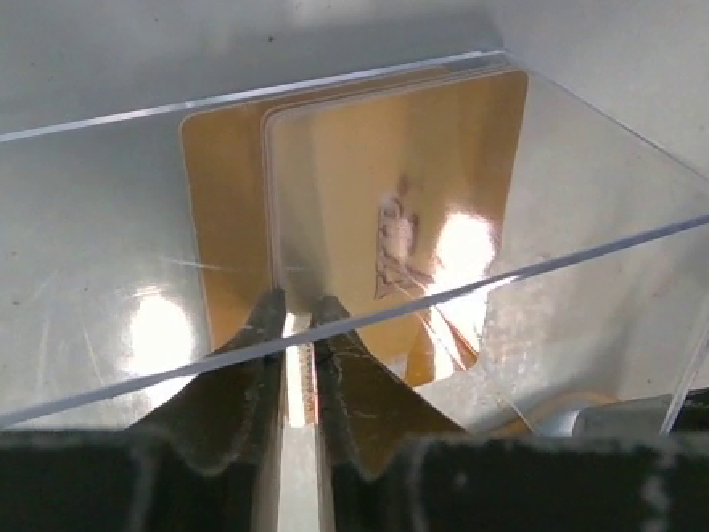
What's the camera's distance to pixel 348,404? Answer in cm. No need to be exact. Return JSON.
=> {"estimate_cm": 9}
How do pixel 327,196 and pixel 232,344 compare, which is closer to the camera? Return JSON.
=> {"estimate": "pixel 232,344"}
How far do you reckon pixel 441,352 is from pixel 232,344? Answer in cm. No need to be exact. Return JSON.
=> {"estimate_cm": 9}
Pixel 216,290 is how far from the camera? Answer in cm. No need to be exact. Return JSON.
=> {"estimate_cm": 15}
